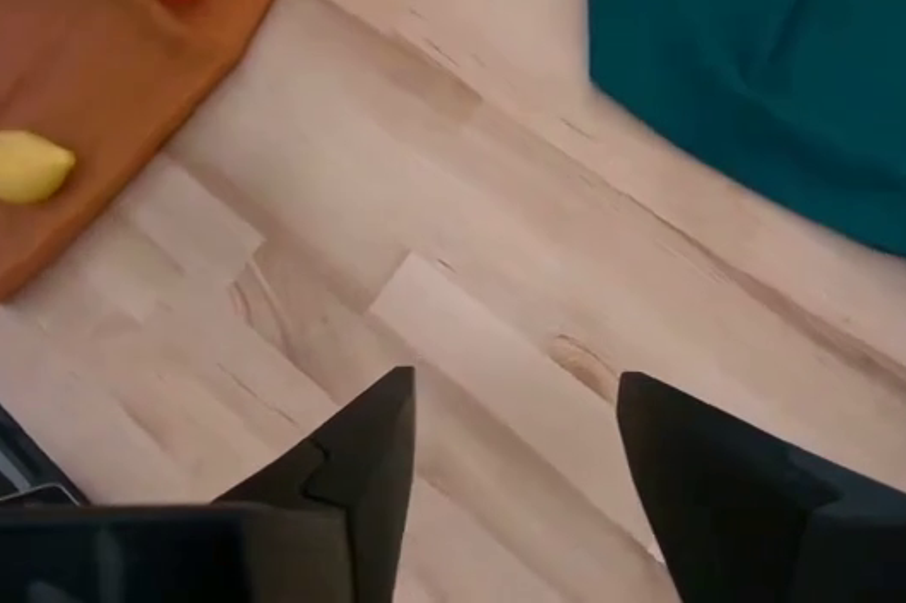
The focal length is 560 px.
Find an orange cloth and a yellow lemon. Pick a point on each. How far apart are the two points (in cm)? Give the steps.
Orange cloth: pixel (77, 105), depth ≈ 36.4 cm
Yellow lemon: pixel (21, 167), depth ≈ 33.4 cm
Difference in the image plane ≈ 5.0 cm
Depth difference = 36.4 - 33.4 = 3.0 cm
Total distance = √(difference in the image plane² + depth difference²) = √(5.0² + 3.0²) = 5.8 cm
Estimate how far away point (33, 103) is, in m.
0.372
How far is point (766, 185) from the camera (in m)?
0.274
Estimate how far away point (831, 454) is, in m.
0.262
